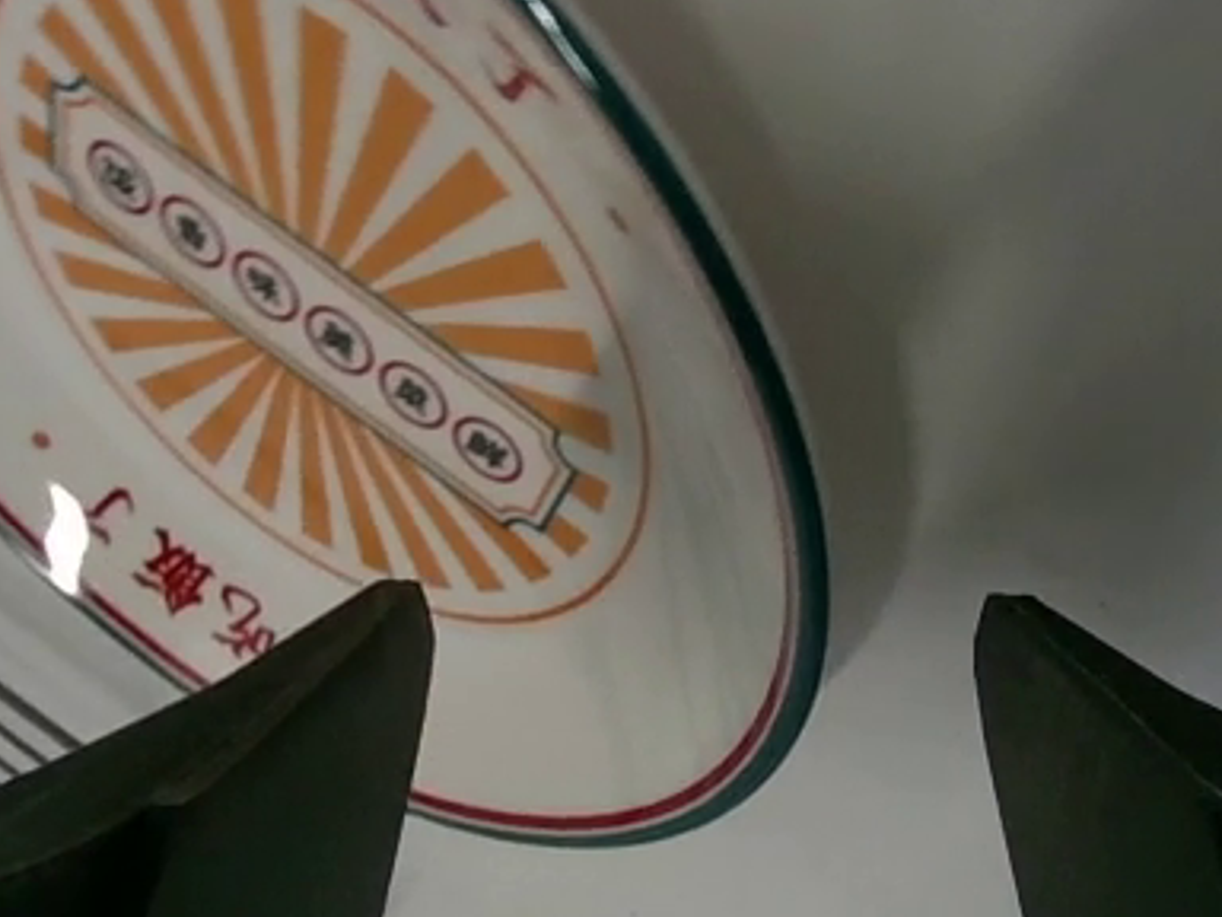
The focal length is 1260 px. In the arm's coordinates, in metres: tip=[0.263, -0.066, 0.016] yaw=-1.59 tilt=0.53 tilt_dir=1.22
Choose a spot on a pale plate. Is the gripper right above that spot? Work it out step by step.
Pale plate: pixel (243, 230)
Spot straight below the gripper: (760, 530)
Offset right in the image: about -0.091 m
Offset up in the image: about 0.015 m
Image right, in the arm's axes = (cos(yaw), sin(yaw)) = (cos(-1.59), sin(-1.59)) = (-0.019, -1.000)
Image up, in the arm's axes = (-sin(yaw), cos(yaw)) = (1.000, -0.019)
Move = offset right * image right + offset up * image up = -0.091 * (-0.019, -1.000) + 0.015 * (1.000, -0.019) = (0.017, 0.091) m
Target = tip + move = (0.263, -0.066) + (0.017, 0.091) = (0.280, 0.025) m
Length of the move = sqrt(0.017^2 + 0.091^2) = 0.093 m
Lined up (within 0.02 m)? 0.093 >= 0.02, so no
